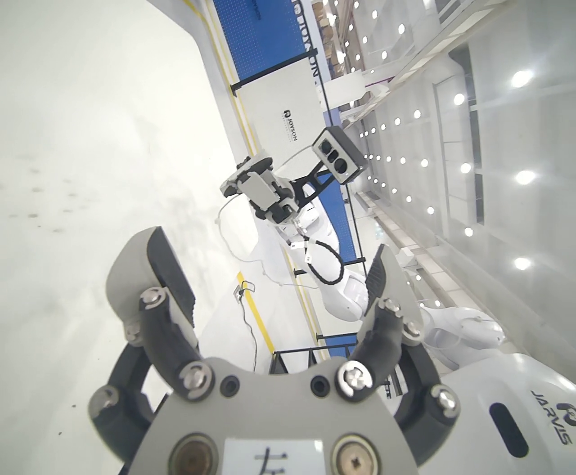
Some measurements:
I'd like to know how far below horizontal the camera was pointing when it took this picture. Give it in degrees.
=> 12
